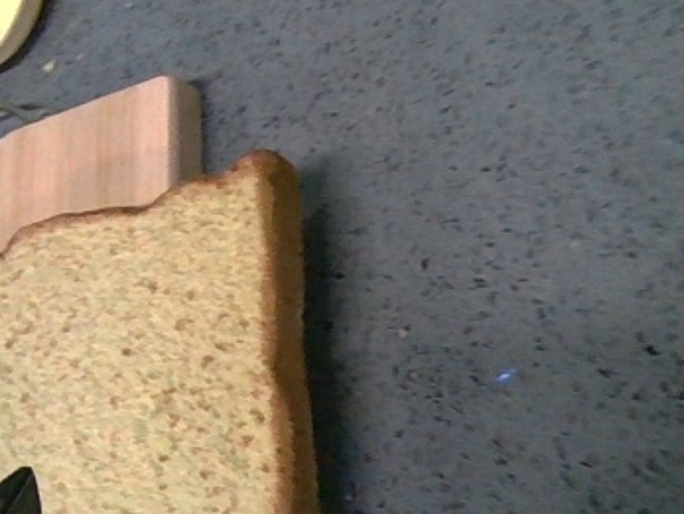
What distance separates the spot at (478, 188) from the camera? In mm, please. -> about 213 mm
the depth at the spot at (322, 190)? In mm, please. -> about 238 mm
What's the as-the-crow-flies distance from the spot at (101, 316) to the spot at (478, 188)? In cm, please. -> about 11 cm
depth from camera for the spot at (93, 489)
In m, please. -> about 0.22 m
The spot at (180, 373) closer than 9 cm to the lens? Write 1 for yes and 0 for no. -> 0
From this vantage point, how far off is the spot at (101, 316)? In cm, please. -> about 23 cm
